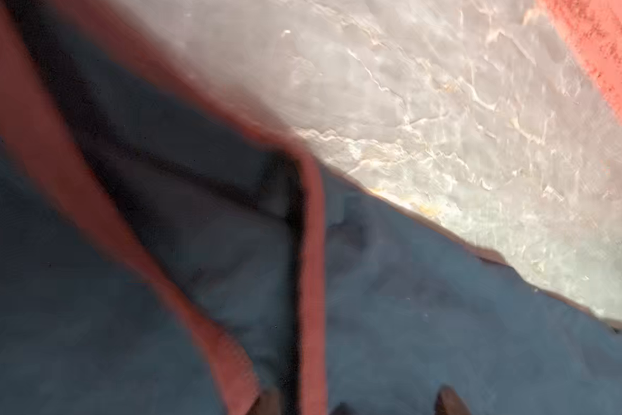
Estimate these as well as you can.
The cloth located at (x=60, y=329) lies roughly 0.11m from the fingertips.
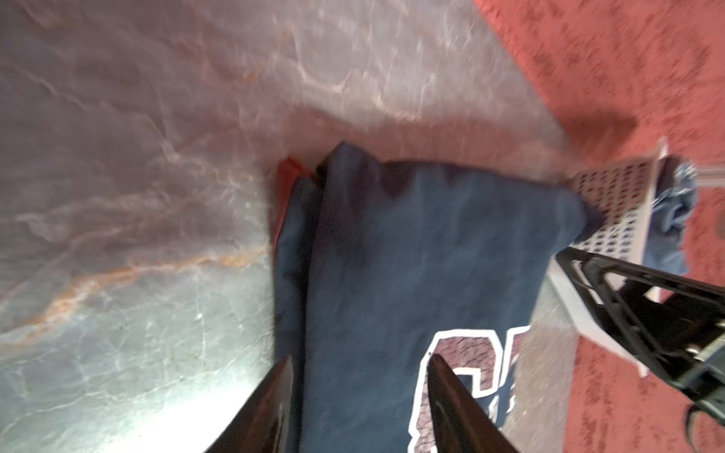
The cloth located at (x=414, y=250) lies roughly 0.07m from the fingertips.
